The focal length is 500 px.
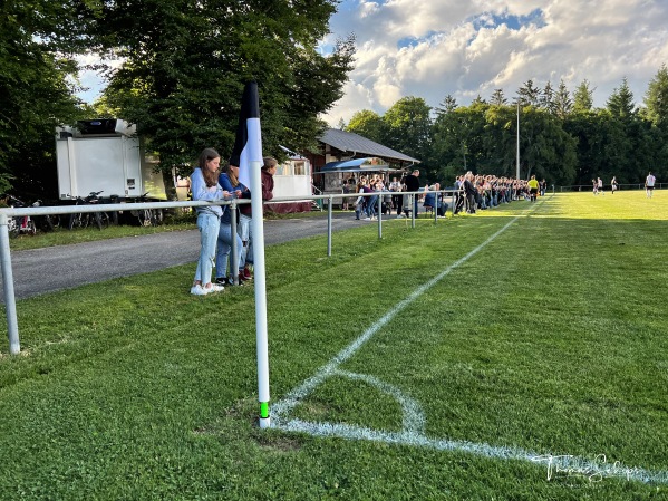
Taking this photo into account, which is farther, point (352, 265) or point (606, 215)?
point (606, 215)

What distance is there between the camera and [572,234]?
39.8 ft

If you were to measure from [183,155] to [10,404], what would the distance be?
1649 cm

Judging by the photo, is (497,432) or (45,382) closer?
(497,432)

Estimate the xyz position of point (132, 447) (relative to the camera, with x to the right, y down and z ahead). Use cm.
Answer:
(-105, 102, 258)

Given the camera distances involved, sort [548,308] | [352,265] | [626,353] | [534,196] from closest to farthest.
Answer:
[626,353] → [548,308] → [352,265] → [534,196]

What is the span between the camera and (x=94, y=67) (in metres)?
20.2

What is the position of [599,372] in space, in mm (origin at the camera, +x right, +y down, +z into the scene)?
(1858, 851, 3476)

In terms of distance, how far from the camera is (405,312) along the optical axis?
5.21m

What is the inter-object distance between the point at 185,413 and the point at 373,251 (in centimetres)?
747

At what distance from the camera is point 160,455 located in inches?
98.2

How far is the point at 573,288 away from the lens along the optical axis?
6.16m

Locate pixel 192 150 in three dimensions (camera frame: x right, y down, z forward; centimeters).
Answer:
(-534, -378, 1872)

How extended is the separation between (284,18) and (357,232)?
10.5m

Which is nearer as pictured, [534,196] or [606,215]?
[606,215]

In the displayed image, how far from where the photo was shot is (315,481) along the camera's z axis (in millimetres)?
2275

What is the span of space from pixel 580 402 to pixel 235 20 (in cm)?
1881

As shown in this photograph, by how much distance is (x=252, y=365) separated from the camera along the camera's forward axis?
3.76 meters

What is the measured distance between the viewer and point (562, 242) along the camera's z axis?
10627 millimetres

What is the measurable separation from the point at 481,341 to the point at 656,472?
6.35 ft

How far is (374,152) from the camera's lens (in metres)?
46.0

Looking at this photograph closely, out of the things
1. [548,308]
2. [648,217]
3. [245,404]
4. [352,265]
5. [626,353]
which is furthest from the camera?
[648,217]

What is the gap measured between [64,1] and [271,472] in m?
17.6
